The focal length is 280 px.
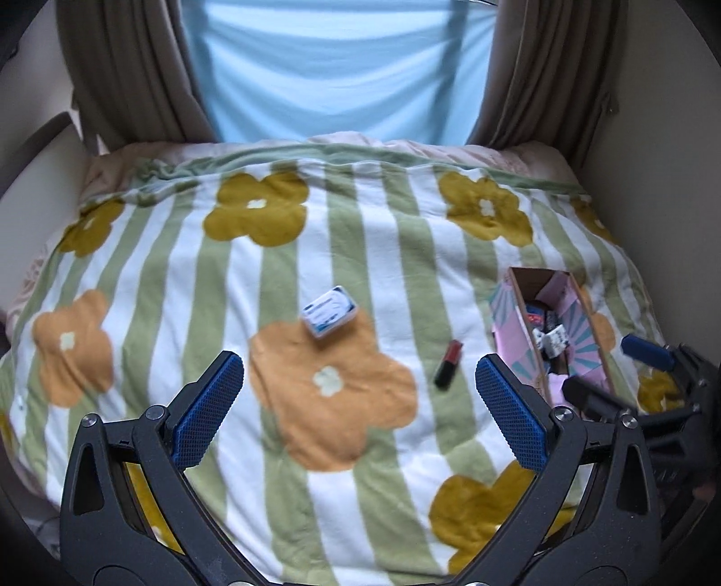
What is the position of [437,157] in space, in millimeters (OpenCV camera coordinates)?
(232, -360, 761)

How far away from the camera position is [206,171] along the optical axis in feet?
2.29

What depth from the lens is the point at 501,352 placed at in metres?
0.44

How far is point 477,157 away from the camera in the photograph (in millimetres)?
787

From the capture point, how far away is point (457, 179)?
685mm

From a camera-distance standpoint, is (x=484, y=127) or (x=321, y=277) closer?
(x=321, y=277)

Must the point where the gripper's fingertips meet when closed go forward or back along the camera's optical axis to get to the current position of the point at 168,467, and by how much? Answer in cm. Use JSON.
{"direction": "back", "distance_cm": 8.8}

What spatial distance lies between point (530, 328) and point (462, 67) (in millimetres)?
1001

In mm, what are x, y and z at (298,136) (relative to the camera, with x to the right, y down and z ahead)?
(-250, -568, 998)

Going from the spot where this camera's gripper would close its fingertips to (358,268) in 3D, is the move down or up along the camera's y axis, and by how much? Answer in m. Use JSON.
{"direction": "up", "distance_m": 0.053}

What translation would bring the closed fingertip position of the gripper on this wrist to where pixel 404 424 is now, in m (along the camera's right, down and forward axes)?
(0.067, 0.188, 0.246)

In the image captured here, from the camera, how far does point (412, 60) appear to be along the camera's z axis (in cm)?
79.1

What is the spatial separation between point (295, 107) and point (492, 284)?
922mm

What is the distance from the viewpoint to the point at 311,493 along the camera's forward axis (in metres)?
0.29

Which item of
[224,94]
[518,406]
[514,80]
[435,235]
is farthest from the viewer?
[224,94]

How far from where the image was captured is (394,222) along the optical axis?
1.887ft

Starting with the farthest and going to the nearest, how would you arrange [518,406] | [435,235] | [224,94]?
[224,94] > [435,235] > [518,406]

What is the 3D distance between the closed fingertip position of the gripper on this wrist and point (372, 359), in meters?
0.33

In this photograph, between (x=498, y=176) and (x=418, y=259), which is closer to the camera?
(x=418, y=259)

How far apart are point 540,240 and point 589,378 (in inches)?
14.27

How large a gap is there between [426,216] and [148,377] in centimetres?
66.8

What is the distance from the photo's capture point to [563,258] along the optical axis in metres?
0.54

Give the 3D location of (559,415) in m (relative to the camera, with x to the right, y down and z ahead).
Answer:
(0.060, 0.042, 0.061)

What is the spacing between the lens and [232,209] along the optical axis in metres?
0.60

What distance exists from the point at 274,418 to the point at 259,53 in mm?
1079

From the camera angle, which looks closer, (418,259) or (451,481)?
(451,481)

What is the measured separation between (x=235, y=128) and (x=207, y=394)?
1.14m
